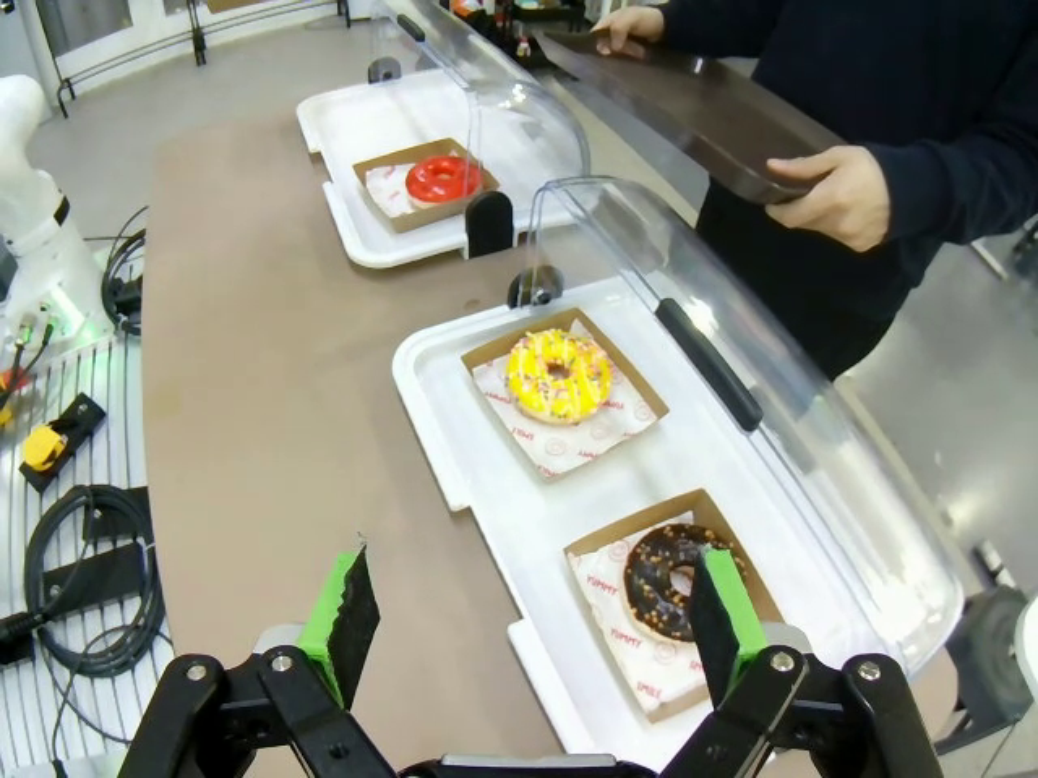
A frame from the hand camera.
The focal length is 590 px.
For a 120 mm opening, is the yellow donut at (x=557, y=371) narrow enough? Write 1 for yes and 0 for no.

1

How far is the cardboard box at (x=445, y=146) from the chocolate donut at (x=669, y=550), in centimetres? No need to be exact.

About 58 cm.

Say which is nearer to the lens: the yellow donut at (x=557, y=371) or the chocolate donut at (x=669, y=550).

Pretty sure it's the chocolate donut.

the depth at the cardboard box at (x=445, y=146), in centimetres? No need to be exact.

72 cm, roughly.

